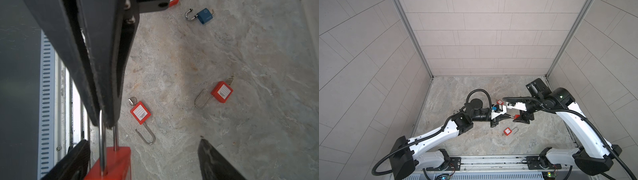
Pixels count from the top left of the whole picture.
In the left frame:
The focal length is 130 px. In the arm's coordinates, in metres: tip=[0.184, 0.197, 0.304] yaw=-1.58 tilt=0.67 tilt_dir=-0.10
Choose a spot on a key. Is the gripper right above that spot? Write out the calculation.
Key: pixel (132, 100)
Spot straight below the gripper: (130, 112)
Gap right in the image ≈ 0.006 m
Gap up in the image ≈ 0.027 m
Image right, in the arm's axes = (cos(yaw), sin(yaw)) = (cos(-1.58), sin(-1.58)) = (-0.009, -1.000)
Image up, in the arm's axes = (-sin(yaw), cos(yaw)) = (1.000, -0.009)
Move = gap right × image right + gap up × image up = 0.006 × (-0.009, -1.000) + 0.027 × (1.000, -0.009) = (0.027, -0.006) m
New position = tip + move = (0.184, 0.197) + (0.027, -0.006) = (0.211, 0.191) m
Length of the move = √(0.027² + (-0.006)²) = 0.028 m
Lined up (within 0.02 m)? 0.028 ≥ 0.02, so no
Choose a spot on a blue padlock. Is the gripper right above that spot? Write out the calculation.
Blue padlock: pixel (205, 16)
Spot straight below the gripper: (130, 112)
Gap right in the image ≈ 0.230 m
Gap up in the image ≈ 0.270 m
Image right, in the arm's axes = (cos(yaw), sin(yaw)) = (cos(-1.58), sin(-1.58)) = (-0.009, -1.000)
Image up, in the arm's axes = (-sin(yaw), cos(yaw)) = (1.000, -0.009)
Move = gap right × image right + gap up × image up = 0.230 × (-0.009, -1.000) + 0.270 × (1.000, -0.009) = (0.268, -0.232) m
New position = tip + move = (0.184, 0.197) + (0.268, -0.232) = (0.452, -0.035) m
Length of the move = √(0.268² + (-0.232)²) = 0.354 m
Lined up (within 0.02 m)? 0.354 ≥ 0.02, so no
